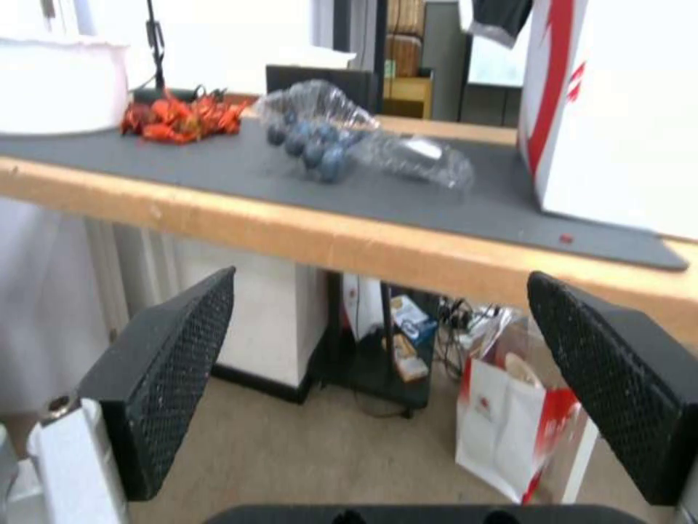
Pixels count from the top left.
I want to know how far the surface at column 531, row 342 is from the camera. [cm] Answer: The surface at column 531, row 342 sits about 112.9 centimeters away.
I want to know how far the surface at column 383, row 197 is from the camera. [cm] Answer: The surface at column 383, row 197 sits about 33.3 centimeters away.
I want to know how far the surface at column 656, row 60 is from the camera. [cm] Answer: The surface at column 656, row 60 sits about 26.9 centimeters away.
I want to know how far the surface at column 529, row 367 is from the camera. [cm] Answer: The surface at column 529, row 367 sits about 114.0 centimeters away.
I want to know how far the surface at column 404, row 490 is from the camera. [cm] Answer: The surface at column 404, row 490 sits about 101.0 centimeters away.
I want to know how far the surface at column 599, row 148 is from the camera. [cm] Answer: The surface at column 599, row 148 sits about 29.4 centimeters away.
